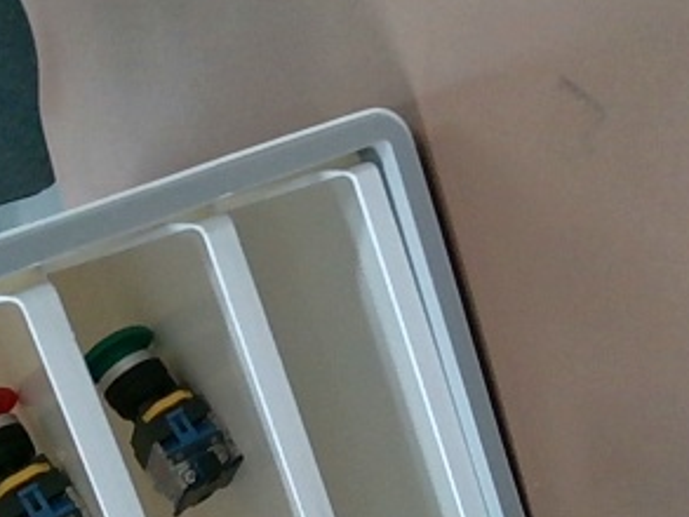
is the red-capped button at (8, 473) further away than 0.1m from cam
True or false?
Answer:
true
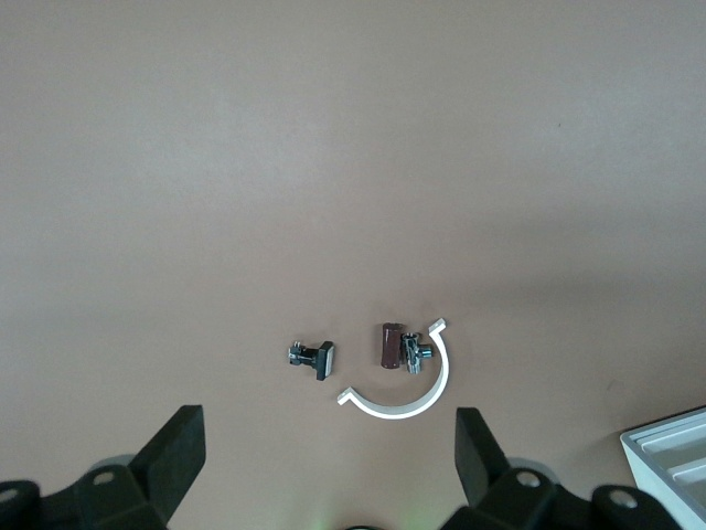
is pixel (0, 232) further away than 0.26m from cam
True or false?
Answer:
true
